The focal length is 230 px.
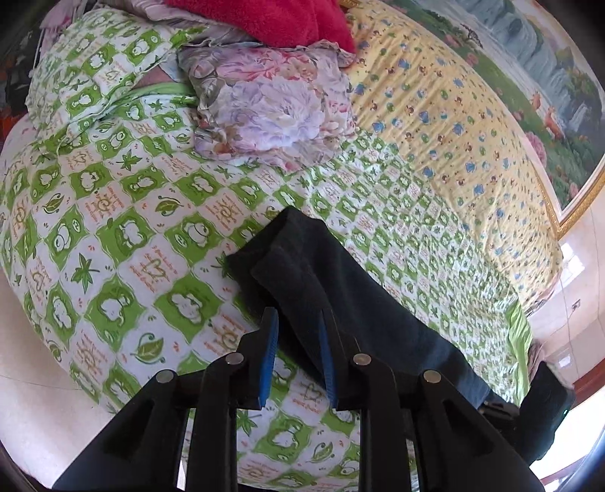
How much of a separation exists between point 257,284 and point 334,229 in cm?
17.9

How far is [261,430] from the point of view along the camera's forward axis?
0.493 feet

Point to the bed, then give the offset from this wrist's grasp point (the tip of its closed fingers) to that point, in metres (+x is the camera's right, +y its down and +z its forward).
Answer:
(113, 235), offset (-0.163, -0.051, 0.029)

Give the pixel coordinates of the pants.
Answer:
[321,280]

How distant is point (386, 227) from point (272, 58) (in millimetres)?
408

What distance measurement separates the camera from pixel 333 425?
0.177 m

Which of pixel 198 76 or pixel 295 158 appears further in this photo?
pixel 295 158

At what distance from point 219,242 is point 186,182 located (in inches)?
3.36

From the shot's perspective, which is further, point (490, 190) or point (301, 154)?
point (490, 190)

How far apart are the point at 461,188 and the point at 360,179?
41.7 cm

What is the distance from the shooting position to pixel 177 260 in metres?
0.186

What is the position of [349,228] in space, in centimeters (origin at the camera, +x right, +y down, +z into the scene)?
(8.6, -4.2, 38.1)

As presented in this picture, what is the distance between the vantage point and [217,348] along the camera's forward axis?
16.9cm

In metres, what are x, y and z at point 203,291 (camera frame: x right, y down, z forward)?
(-0.081, 0.033, 0.188)

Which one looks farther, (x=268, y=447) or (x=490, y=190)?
(x=490, y=190)

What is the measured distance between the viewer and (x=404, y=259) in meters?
0.431

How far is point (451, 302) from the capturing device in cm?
46.7

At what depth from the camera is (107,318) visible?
131 millimetres

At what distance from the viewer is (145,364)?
13.3cm
